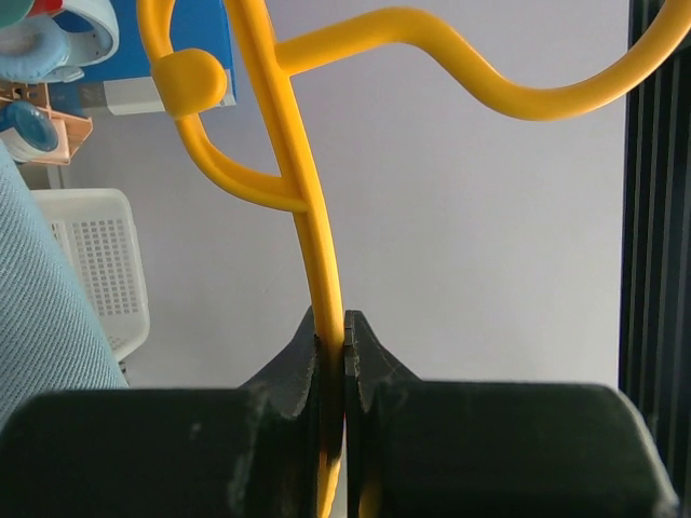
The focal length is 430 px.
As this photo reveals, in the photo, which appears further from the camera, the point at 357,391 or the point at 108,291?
the point at 108,291

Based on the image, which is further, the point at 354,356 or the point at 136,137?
the point at 136,137

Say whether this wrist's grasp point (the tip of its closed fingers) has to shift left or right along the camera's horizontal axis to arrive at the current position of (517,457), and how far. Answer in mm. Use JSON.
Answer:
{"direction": "right", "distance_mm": 16}

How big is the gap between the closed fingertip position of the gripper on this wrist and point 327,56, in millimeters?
86

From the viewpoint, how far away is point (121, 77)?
0.612 m

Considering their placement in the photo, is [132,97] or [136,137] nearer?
[132,97]

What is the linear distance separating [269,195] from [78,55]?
2.017 ft

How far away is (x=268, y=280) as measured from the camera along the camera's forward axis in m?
0.765

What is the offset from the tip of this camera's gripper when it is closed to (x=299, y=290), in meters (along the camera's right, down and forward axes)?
(-0.081, 0.035, 0.615)

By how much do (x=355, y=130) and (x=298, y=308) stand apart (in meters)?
0.327

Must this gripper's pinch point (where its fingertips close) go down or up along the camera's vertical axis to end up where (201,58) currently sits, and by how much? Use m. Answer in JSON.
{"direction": "up", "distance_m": 0.060}

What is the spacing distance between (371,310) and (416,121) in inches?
13.03

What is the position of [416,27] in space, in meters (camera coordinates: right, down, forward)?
(0.014, -0.048, 0.086)

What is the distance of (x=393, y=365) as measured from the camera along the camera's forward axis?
9.2 cm

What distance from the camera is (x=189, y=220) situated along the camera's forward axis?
0.757m

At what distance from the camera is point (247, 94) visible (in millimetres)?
710

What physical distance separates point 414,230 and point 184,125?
0.650 m

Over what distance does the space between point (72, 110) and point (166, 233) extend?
23.9 cm

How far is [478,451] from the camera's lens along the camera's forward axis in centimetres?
3.1

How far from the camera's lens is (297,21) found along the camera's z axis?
68.3 centimetres

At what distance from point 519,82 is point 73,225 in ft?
2.523

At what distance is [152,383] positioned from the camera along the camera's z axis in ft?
2.702

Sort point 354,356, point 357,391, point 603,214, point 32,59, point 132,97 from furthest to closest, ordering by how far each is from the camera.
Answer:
point 603,214 > point 132,97 > point 32,59 > point 354,356 > point 357,391

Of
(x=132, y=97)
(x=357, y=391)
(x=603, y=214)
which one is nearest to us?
(x=357, y=391)

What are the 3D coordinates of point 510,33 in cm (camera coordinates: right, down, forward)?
(26.1, -36.3, 67.1)

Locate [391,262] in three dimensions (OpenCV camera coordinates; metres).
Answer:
(0.078, 0.003, 0.741)

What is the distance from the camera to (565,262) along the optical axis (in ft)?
2.371
